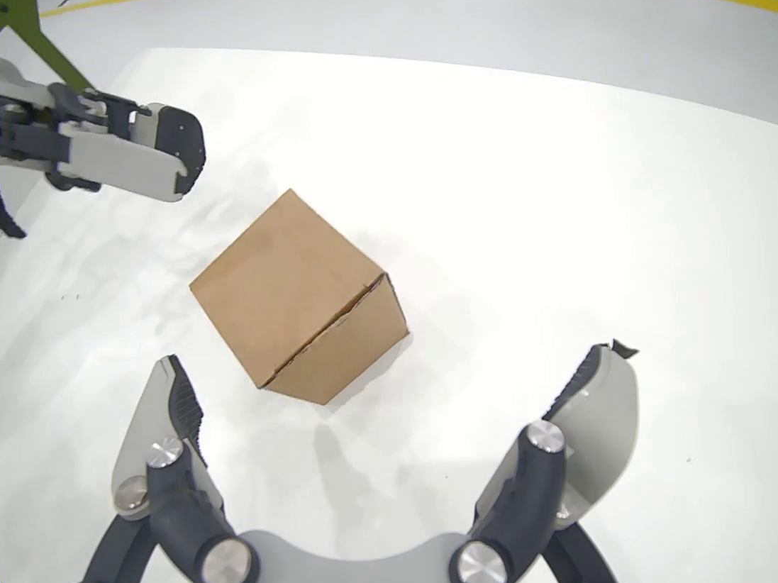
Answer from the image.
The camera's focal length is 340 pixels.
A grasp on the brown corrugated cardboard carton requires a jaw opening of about 10.9 centimeters.
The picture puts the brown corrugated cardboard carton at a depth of 17.2 centimeters.
